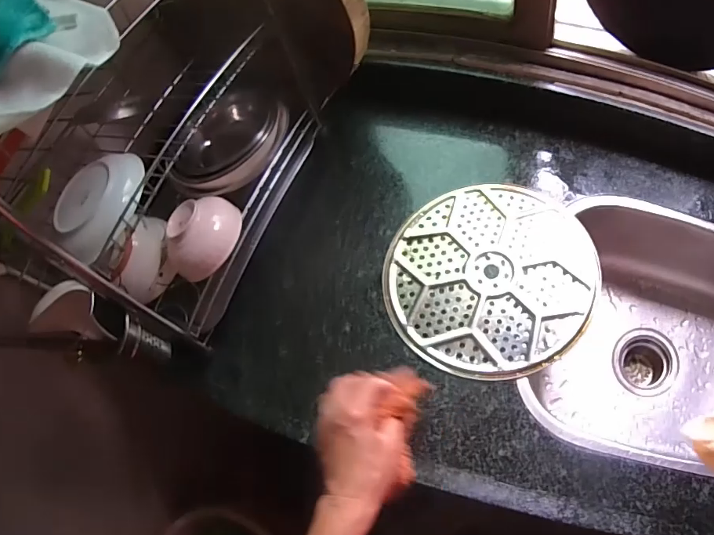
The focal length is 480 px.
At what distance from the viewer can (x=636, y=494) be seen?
422 mm

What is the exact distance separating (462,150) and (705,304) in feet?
1.536

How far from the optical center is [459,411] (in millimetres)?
520

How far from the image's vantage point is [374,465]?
0.389 metres

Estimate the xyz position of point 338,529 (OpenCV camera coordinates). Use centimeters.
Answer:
(-2.6, 21.0, 35.7)

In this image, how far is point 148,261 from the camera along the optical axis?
61.8 cm

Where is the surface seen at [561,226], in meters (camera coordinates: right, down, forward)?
(0.264, -0.059, 0.592)

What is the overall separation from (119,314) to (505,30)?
2.028 ft

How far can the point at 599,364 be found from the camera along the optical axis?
0.654 m

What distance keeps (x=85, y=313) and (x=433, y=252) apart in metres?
0.425

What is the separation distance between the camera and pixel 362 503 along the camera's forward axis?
0.369 metres

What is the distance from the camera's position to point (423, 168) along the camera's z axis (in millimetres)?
689

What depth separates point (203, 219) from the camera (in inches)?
23.36

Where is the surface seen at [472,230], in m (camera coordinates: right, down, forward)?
(0.150, -0.050, 0.622)

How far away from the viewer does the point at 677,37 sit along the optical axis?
0.536 meters
